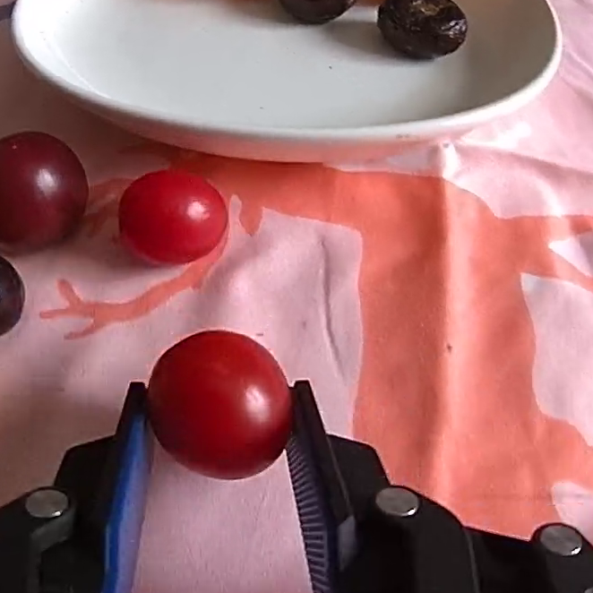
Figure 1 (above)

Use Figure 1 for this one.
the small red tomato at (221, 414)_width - 2.9 centimetres
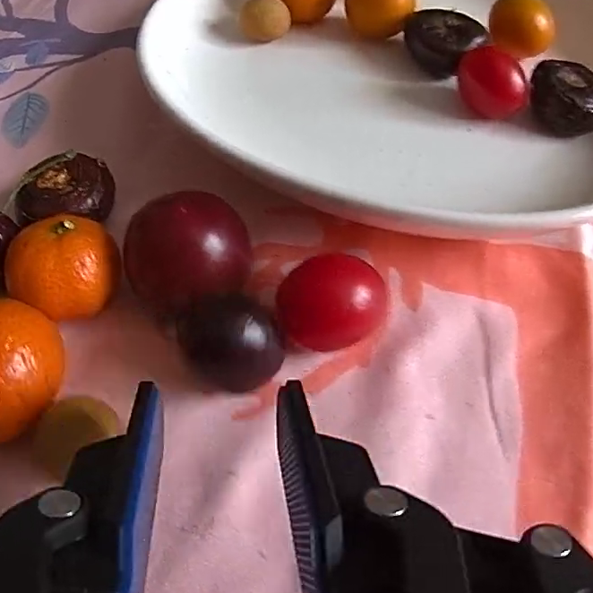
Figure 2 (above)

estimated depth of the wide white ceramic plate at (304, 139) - 21.6 centimetres
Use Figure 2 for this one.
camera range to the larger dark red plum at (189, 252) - 15.8 centimetres
